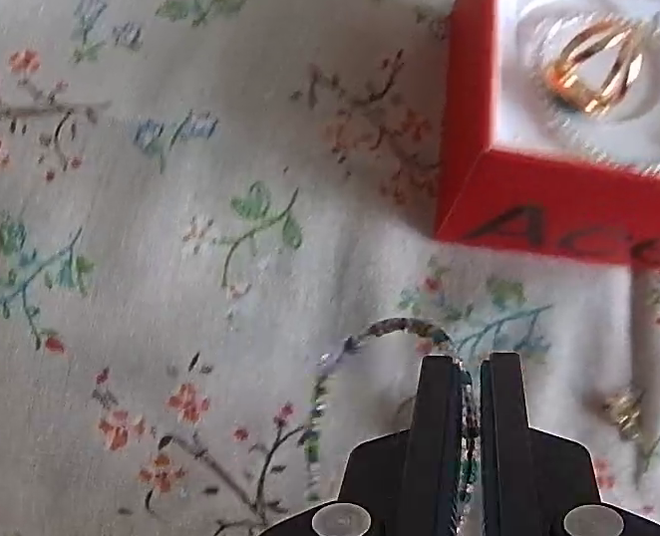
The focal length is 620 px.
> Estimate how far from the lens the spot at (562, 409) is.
around 207 mm
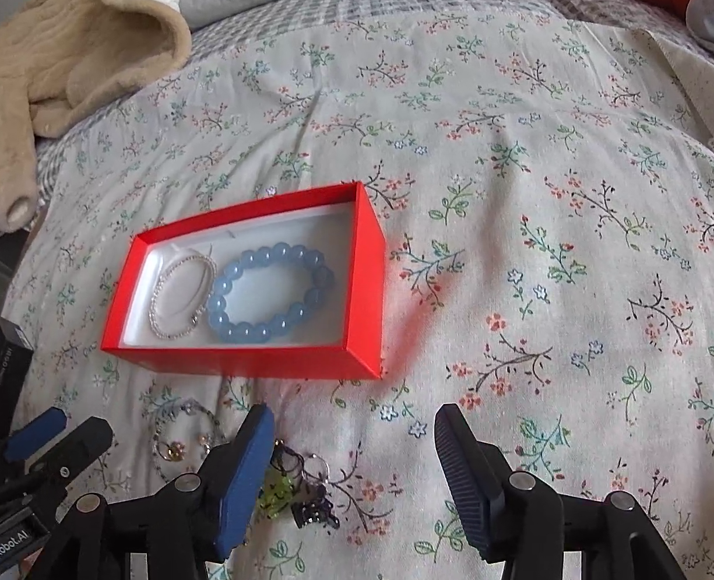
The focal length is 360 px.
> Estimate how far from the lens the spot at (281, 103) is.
around 378 mm
